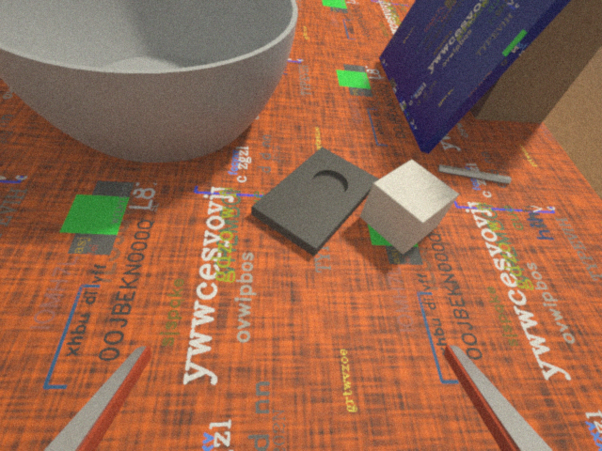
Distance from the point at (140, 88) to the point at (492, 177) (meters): 0.27
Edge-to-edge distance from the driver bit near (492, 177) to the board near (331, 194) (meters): 0.06
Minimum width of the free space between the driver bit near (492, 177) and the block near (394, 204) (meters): 0.05
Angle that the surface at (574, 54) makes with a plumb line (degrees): 0
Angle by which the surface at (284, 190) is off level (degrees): 0
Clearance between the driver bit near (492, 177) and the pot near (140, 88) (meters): 0.15
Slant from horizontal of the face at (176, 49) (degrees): 57
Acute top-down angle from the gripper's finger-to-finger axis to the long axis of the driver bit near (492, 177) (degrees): 7
